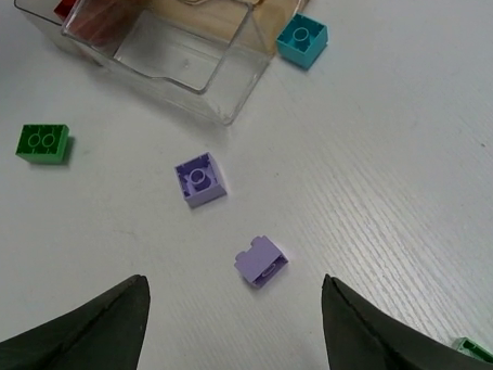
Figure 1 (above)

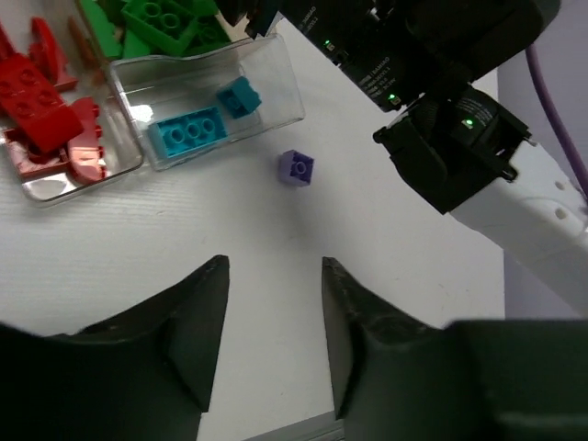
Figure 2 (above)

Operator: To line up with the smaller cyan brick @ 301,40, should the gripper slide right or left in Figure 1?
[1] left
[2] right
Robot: [2] right
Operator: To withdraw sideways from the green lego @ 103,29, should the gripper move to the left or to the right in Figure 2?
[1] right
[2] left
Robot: [1] right
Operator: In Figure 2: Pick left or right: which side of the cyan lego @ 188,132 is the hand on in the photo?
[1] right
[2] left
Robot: [1] right
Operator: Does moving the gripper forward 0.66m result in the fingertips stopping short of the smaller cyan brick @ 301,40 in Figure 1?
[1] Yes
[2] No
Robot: [2] No
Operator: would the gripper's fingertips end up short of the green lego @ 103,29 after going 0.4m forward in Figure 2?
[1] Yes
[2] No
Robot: [2] No
